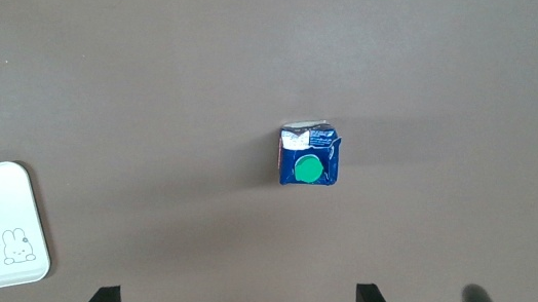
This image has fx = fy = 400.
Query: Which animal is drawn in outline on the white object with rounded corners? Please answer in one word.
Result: Rabbit
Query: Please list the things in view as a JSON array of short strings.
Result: ["blue and white carton with a green cap", "white object with rounded corners and a rabbit drawing", "grey-brown surface", "dark gripper tips"]
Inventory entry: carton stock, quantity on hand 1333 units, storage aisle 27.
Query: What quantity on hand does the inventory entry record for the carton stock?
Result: The inventory entry records a quantity on hand of 1333 units.
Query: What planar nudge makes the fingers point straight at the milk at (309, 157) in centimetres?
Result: 7 centimeters to the right, then 1 centimeter up
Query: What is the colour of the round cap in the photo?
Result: The round cap is green.
